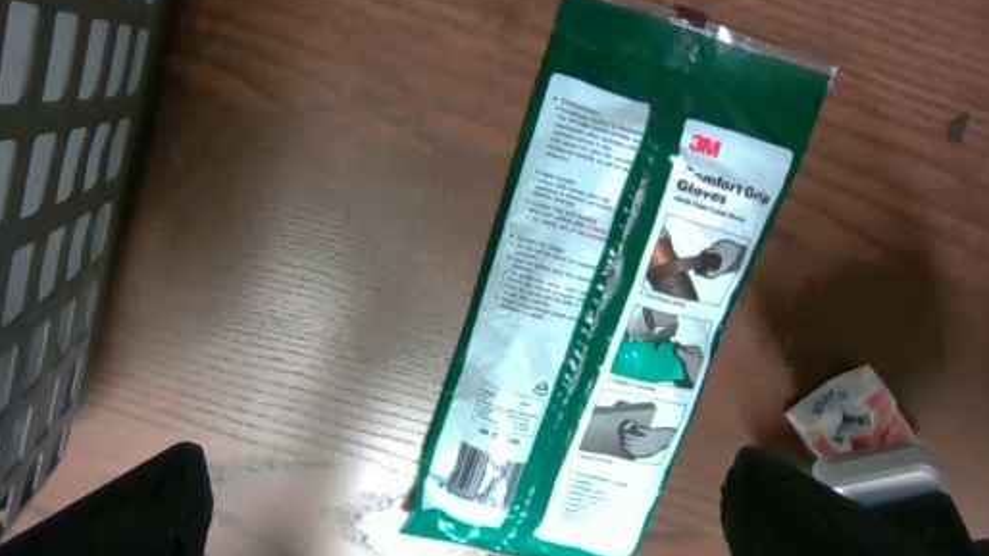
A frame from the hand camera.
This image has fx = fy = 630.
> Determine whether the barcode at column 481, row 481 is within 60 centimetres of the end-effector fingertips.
Yes
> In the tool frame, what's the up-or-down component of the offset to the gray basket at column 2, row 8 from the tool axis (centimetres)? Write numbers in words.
Six centimetres up
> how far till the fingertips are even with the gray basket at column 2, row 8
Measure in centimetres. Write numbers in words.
Nine centimetres
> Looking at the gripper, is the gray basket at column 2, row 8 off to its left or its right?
Left
